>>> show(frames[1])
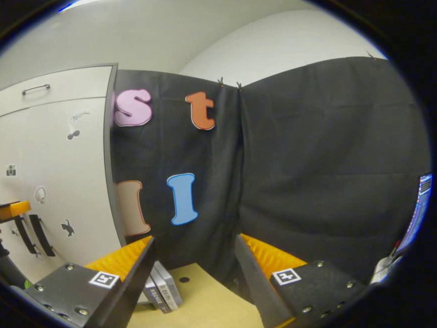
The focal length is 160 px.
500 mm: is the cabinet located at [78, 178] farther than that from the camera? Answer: no
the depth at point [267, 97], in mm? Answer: about 895 mm
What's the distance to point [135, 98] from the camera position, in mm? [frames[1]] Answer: about 668 mm
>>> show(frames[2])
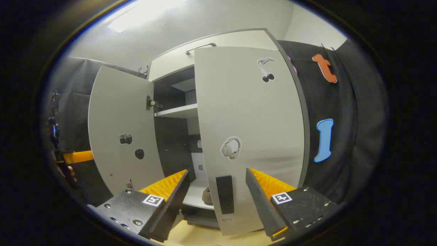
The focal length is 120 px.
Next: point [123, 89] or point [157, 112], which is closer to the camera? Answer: point [123, 89]
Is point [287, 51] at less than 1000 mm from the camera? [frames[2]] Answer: yes
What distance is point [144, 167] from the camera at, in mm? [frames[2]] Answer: about 305 mm
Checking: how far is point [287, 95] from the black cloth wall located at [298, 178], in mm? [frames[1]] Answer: about 524 mm
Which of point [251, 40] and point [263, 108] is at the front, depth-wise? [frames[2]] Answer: point [263, 108]
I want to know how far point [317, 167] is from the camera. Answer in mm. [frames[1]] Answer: about 675 mm
